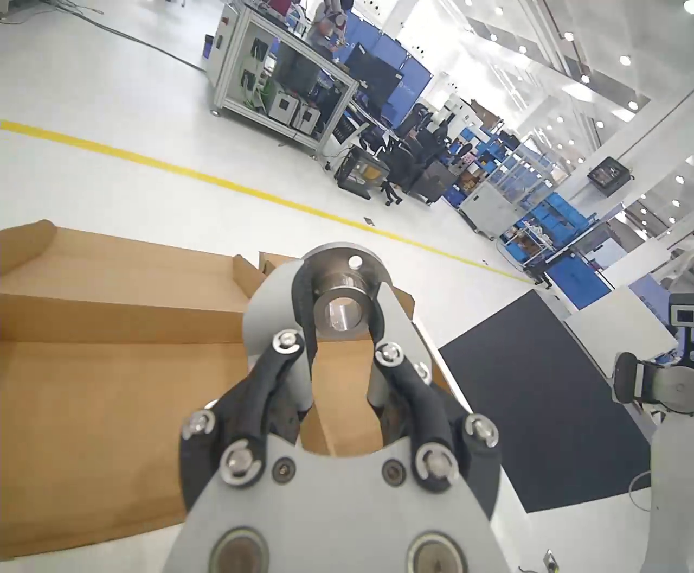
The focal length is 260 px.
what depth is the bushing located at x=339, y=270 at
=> The distance between the camera and the bushing located at x=339, y=270 comes out to 0.4 feet.
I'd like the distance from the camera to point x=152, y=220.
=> Looking through the camera, point x=152, y=220 is about 4.4 feet away.
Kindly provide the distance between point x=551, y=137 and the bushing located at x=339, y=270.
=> Measured point to point, point x=551, y=137 and the bushing located at x=339, y=270 are 28.8 feet apart.
